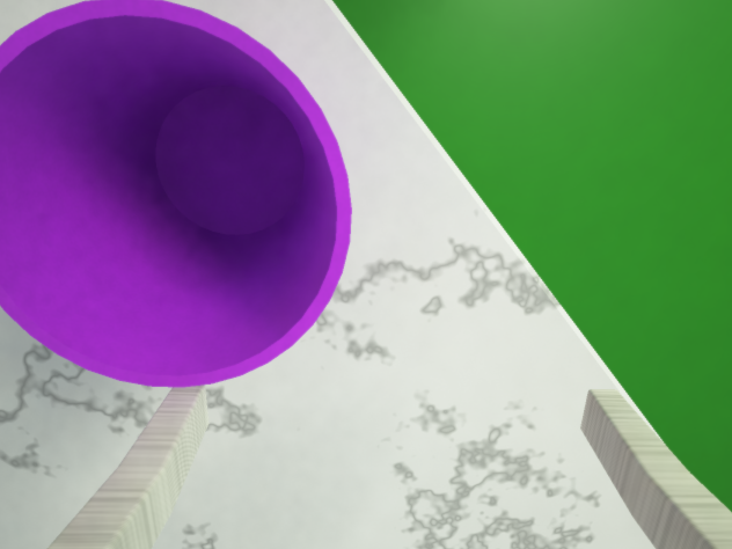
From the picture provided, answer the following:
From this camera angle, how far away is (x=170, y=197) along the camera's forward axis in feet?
0.61

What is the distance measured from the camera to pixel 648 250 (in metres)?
0.99

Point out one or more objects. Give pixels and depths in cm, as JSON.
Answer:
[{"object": "cup", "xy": [162, 194], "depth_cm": 18.2}]

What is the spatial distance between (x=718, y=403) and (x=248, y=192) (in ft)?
4.03

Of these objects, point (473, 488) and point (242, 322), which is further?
point (473, 488)

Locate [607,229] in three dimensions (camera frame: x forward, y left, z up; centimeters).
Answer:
(97.3, -43.4, 8.0)

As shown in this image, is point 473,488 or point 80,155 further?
point 473,488

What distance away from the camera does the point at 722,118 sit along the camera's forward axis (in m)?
0.92

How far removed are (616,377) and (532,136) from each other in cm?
51.3

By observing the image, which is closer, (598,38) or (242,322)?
(242,322)

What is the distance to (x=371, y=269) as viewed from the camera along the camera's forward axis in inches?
7.88

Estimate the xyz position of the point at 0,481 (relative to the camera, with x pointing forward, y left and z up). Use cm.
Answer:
(22.4, 15.1, -8.5)

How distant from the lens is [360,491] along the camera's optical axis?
9.18 inches

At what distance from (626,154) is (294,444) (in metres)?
0.90

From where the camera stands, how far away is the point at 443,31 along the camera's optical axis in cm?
85.4

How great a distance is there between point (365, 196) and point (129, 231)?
0.08 m

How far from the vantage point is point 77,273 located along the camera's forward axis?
0.435ft

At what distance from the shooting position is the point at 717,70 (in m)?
0.89
